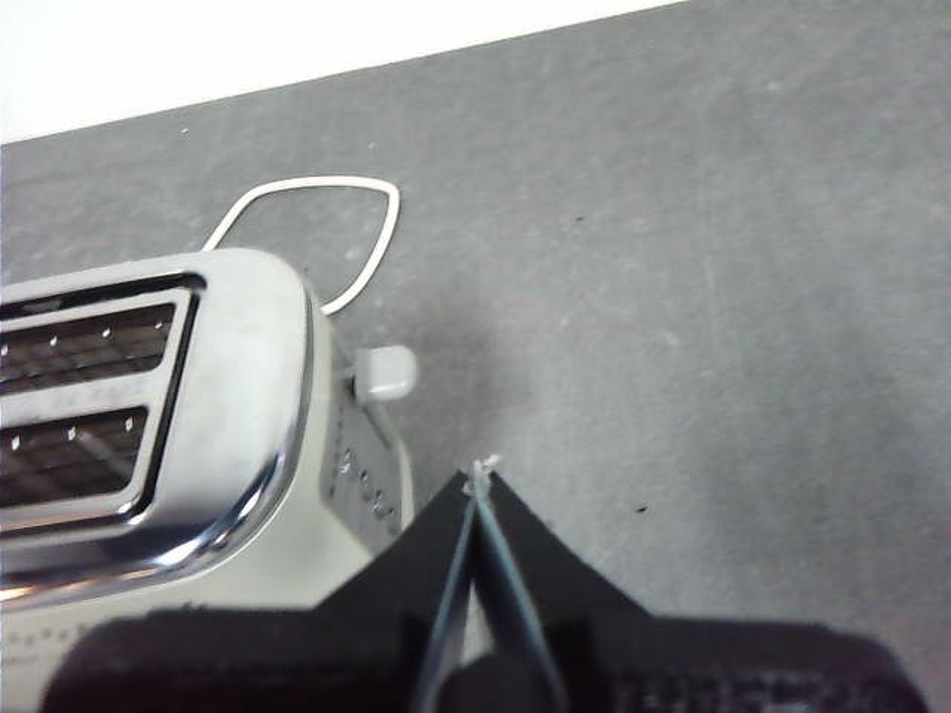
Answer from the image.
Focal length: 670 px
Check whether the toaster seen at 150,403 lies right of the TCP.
no
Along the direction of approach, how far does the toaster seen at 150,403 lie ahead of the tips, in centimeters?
~11.5 centimeters
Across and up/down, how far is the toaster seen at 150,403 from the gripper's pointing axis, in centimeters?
12.6 centimeters to the left, 3.7 centimeters down
